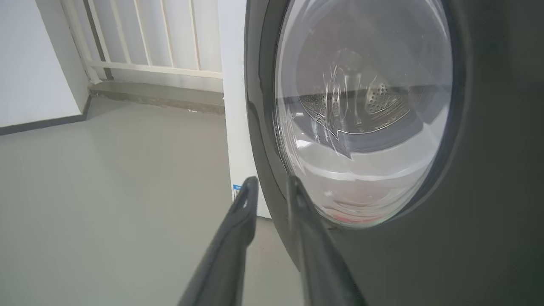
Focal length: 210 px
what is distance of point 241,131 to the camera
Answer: 540 millimeters
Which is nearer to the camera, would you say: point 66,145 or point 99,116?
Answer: point 66,145
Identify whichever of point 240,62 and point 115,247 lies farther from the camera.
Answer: point 115,247
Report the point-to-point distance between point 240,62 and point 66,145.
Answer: 1257 millimeters
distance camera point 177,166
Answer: 961 millimeters
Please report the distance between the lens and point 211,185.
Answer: 860 millimeters
